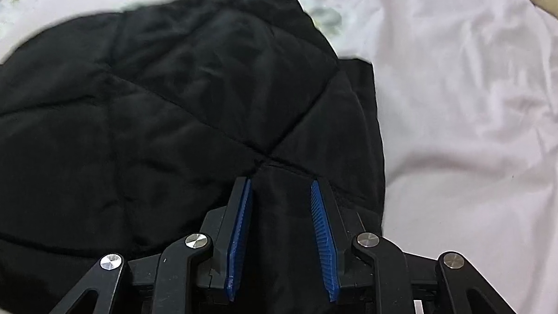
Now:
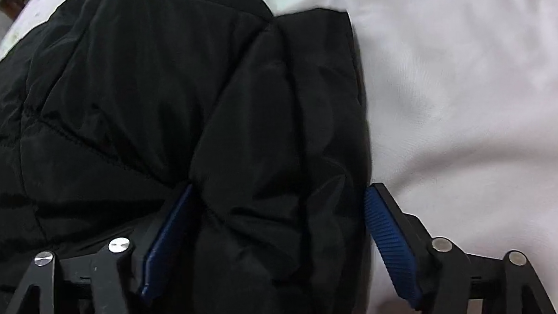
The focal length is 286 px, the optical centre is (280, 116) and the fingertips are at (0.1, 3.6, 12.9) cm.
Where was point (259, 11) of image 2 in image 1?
[333, 56]
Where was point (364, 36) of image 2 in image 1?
[378, 83]
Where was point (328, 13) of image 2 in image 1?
[361, 62]
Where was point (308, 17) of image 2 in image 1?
[350, 63]
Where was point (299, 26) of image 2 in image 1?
[344, 68]
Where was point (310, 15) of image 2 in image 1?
[351, 62]
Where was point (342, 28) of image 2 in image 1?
[369, 74]
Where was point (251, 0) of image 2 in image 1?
[327, 47]
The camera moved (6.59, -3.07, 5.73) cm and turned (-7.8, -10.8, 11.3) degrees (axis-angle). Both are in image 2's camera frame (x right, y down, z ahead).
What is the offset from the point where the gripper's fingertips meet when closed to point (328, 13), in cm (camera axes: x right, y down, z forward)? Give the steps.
In image 1: (361, 62)
Lens distortion: small
Corrected for the turn = (361, 62) rotated by (7.8, 10.8, -11.3) degrees = (410, -8)
Parallax in x = 410 - 328 = 82 px
Pixels from centre = 410 - 280 = 130 px
Depth = (focal length * move right - pixels from centre * move ahead) / parallax = (286 * 6.59 - 130 * 5.73) / 82 = (1884.74 - 744.9) / 82 = 1139.84 / 82 = 13.9 cm
Right of the camera: about 2.5 cm
Down from the camera: about -5.3 cm
From the fingertips = (right, down, depth) - fingertips = (2.5, -5.3, 13.9) - (0.1, 3.6, 12.9) = (2.4, -8.9, 1.0) cm
If I closed now, would that point be between the fingertips? no
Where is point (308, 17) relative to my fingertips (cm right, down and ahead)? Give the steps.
In image 1: (350, 63)
Lens distortion: small
Corrected for the turn = (350, 63) rotated by (7.8, 10.8, -11.3) degrees = (397, -3)
Parallax in x = 397 - 308 = 89 px
Pixels from centre = 397 - 280 = 117 px
Depth = (focal length * move right - pixels from centre * move ahead) / parallax = (286 * 6.59 - 117 * 5.73) / 89 = (1884.74 - 670.41) / 89 = 1214.33 / 89 = 13.6 cm
Right of the camera: about 1.4 cm
Down from the camera: about -4.9 cm
From the fingertips = (right, down, depth) - fingertips = (1.4, -4.9, 13.6) - (0.1, 3.6, 12.9) = (1.3, -8.5, 0.7) cm
If I closed now, would that point be between the fingertips? no
